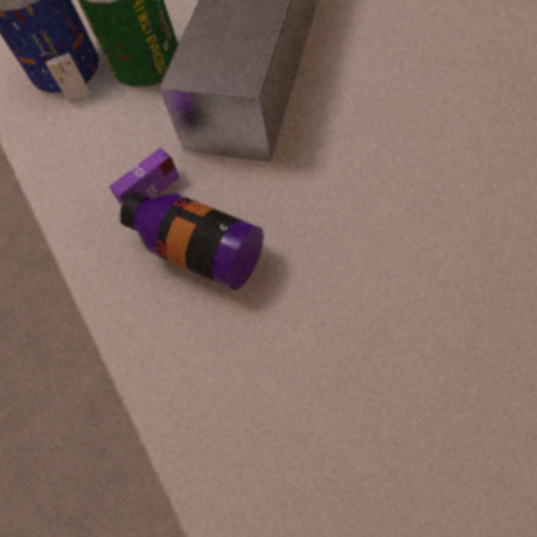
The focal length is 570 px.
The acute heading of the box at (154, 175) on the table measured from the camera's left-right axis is 43 deg.
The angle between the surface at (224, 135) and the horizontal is 90 deg.
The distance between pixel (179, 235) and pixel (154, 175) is 87 millimeters.
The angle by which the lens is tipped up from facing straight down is 27 deg.
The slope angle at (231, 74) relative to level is 0 deg.
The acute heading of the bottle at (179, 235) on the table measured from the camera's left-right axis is 28 deg.
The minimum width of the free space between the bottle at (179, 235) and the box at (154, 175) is 10 millimeters.
